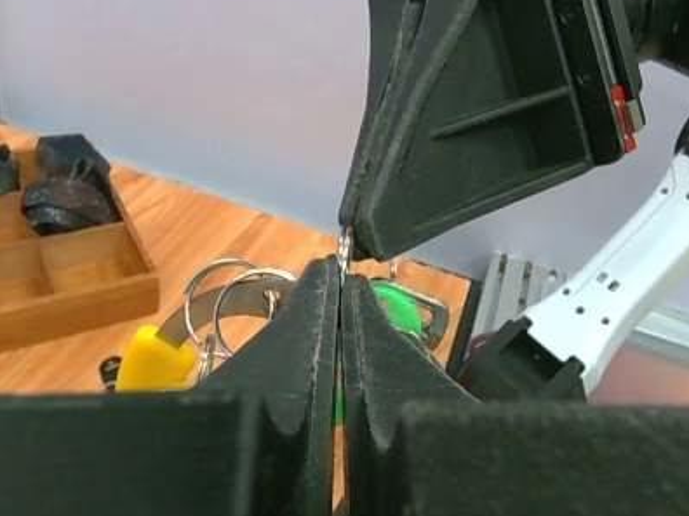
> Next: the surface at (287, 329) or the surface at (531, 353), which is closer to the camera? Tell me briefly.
The surface at (287, 329) is closer to the camera.
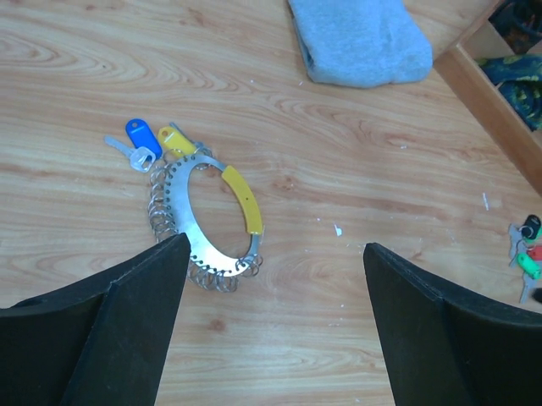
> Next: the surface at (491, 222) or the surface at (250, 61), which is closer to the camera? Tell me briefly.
The surface at (250, 61) is closer to the camera.
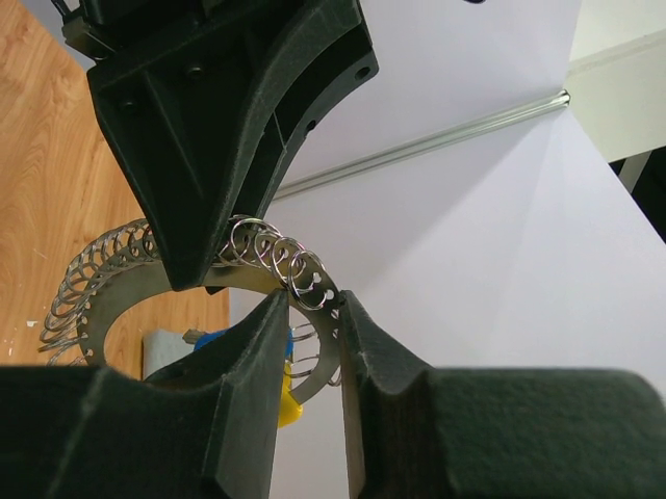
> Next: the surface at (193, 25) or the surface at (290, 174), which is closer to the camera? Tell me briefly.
The surface at (193, 25) is closer to the camera.
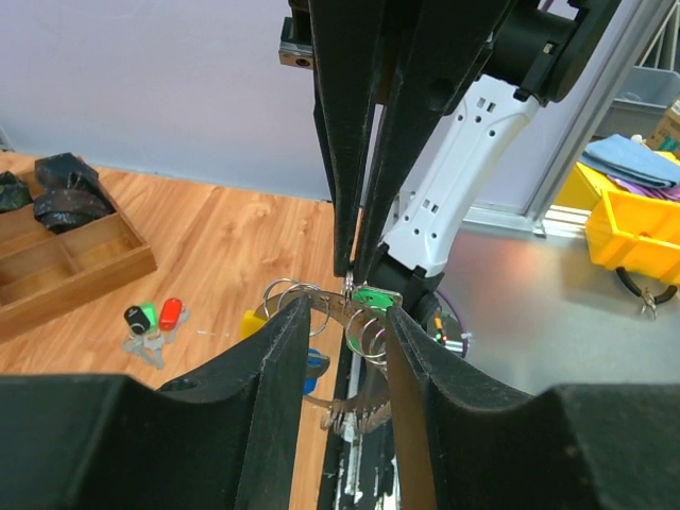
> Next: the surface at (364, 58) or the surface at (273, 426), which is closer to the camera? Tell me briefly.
The surface at (273, 426) is closer to the camera.
